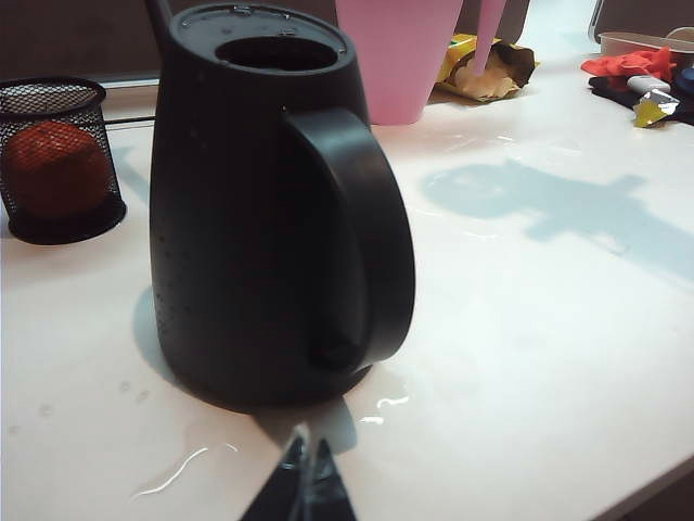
Please report the left/right offset of the kettle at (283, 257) from the gripper.
Answer:
Left by 0.9 inches.
With 3 inches more along my pointing direction, would I still be short of the kettle?
Answer:
Yes.
